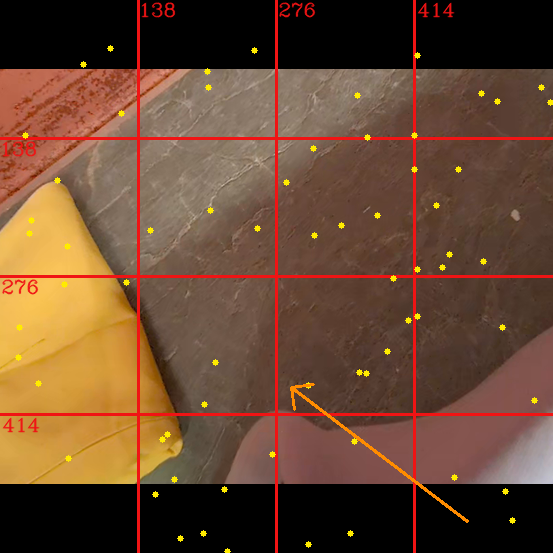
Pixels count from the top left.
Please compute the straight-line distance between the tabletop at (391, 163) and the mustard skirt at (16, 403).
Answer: 30.7 cm.
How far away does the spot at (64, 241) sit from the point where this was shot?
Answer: 35.7 cm.
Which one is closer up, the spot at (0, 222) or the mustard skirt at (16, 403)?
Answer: The mustard skirt at (16, 403).
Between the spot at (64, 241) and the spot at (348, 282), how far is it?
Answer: 21.6 cm.
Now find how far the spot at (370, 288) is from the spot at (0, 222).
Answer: 33.2 cm.
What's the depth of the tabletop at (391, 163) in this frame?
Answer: 33.3 cm.
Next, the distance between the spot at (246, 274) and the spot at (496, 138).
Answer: 20.1 cm.
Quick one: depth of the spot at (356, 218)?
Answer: 32.7 cm.
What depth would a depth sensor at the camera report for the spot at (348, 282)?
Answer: 31.5 cm.
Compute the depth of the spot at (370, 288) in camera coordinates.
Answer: 30.9 cm.
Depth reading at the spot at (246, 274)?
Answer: 33.9 cm.
